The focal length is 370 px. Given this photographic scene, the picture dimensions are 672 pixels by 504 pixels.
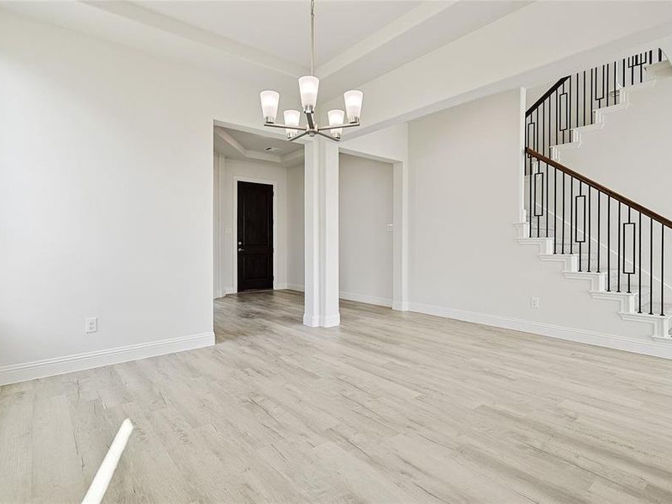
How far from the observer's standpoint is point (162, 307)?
3532 mm

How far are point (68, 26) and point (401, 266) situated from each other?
500cm

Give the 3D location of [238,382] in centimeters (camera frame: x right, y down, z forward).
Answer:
(-77, 103, 285)

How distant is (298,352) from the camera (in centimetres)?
366

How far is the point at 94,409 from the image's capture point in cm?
235

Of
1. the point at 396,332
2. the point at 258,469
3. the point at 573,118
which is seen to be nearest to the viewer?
the point at 258,469

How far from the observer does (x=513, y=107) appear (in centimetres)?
478

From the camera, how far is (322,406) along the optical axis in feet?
8.11

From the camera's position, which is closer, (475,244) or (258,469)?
(258,469)

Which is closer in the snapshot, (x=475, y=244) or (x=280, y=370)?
(x=280, y=370)

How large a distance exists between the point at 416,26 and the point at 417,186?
308cm

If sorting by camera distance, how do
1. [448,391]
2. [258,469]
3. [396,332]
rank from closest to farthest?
[258,469] → [448,391] → [396,332]

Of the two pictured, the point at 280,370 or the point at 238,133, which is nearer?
the point at 280,370

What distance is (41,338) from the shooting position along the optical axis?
9.42 feet

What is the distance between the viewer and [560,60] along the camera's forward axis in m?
2.77

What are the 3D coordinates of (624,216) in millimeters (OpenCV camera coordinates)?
(3556, -441, 4712)

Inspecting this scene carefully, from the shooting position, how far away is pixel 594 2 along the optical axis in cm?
256

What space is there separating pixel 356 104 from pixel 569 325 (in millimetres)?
3509

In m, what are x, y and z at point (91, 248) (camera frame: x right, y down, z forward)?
(-2.12, -0.03, 3.10)

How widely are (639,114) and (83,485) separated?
629cm

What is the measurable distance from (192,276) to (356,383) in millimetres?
2004

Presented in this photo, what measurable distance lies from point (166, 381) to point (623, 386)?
3526mm

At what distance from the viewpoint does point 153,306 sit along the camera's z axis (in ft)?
11.4
